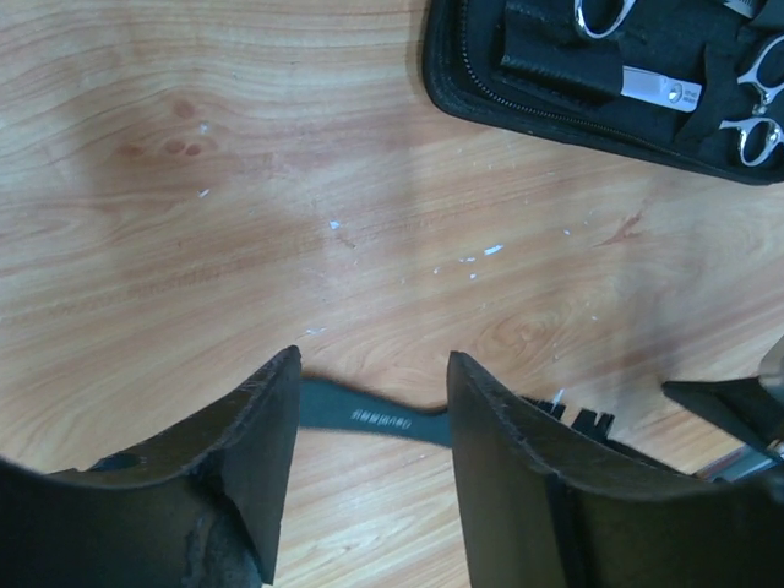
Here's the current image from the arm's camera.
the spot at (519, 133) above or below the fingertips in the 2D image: above
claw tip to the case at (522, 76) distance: 4.2 inches
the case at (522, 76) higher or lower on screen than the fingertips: higher
